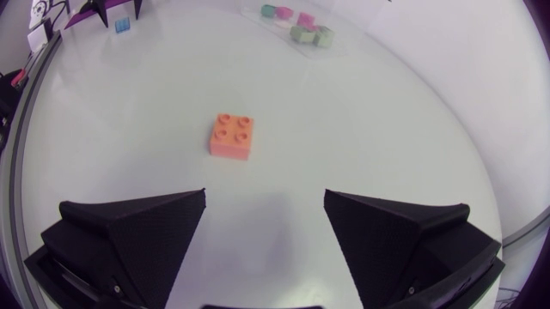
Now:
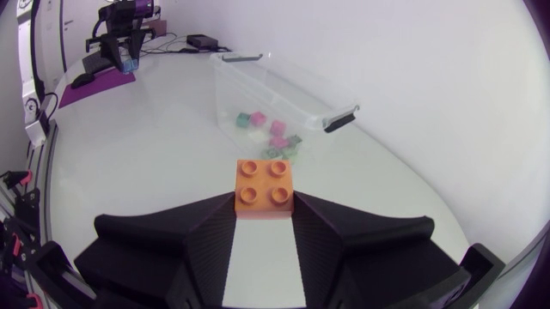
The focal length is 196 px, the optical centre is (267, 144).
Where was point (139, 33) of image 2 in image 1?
out of view
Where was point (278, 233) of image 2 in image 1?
[315, 94]
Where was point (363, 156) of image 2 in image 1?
[393, 66]
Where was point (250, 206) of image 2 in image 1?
moved
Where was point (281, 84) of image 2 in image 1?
out of view
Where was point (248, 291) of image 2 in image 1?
[280, 155]
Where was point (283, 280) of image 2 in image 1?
[328, 147]
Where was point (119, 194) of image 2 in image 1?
[118, 60]
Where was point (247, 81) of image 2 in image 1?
out of view
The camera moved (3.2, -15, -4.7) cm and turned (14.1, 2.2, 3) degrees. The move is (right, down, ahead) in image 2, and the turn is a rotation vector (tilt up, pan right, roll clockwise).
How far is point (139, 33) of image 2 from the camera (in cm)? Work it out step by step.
In image 1: out of view, so can't triangulate
Estimated depth ≈ 28.6 cm
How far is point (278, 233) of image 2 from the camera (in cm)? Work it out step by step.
In image 1: (315, 94)
Lens distortion: too large to triangulate
Estimated depth ≈ 29.3 cm
